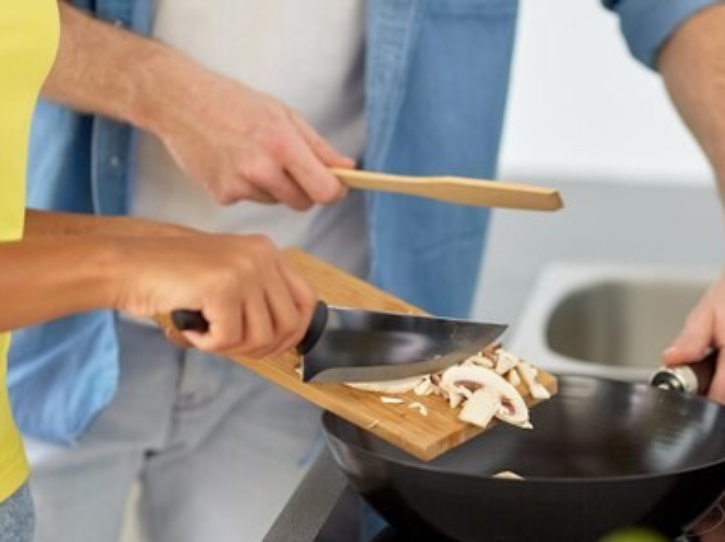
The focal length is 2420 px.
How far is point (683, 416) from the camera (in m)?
1.758
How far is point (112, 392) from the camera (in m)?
2.047
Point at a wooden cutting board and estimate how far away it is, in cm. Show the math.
Position in the image: (371, 405)
Endpoints: (286, 256), (461, 442)
Size in the image = sqrt((461 - 286)^2 + (442 - 256)^2) = 255 px
True size: about 17.9 cm
Distance = focal length * true size / size in the image = 2420 * 17.9 / 255 = 169.9 cm
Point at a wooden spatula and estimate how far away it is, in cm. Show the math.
Position in the image: (455, 189)
Endpoints: (330, 170), (560, 202)
Size in the image = sqrt((560 - 330)^2 + (202 - 170)^2) = 232 px
True size: about 16.8 cm
Distance = focal length * true size / size in the image = 2420 * 16.8 / 232 = 175.2 cm
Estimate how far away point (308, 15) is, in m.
2.077
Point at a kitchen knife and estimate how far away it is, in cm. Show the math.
Position in the image: (377, 343)
Endpoints: (172, 321), (489, 343)
Size in the image = sqrt((489 - 172)^2 + (343 - 321)^2) = 318 px
True size: about 22.4 cm
Distance = focal length * true size / size in the image = 2420 * 22.4 / 318 = 170.5 cm
